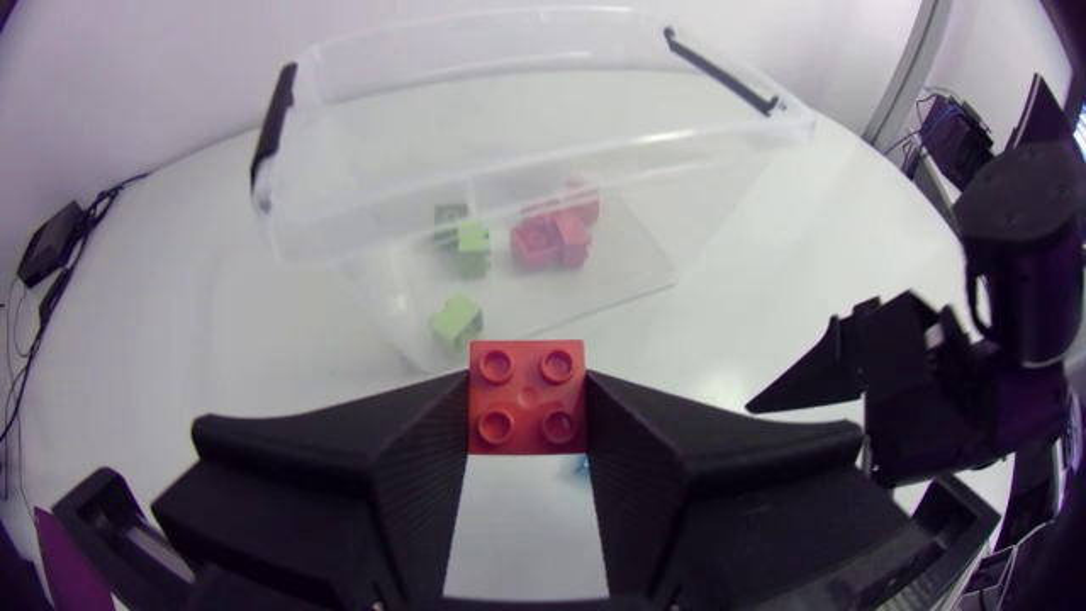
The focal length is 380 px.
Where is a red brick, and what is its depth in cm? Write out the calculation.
Location: (526, 394)
Edge pixels: (526, 341), (526, 454)
Apparent span = 454 - 341 = 113 px
True span: about 3.0 cm
Depth = focal length * true span / apparent span = 380 * 3.0 / 113 = 10.1 cm
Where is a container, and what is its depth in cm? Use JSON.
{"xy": [475, 39], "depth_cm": 23.1}
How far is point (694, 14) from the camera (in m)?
0.51
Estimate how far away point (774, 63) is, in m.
0.62
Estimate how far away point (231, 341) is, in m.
0.25
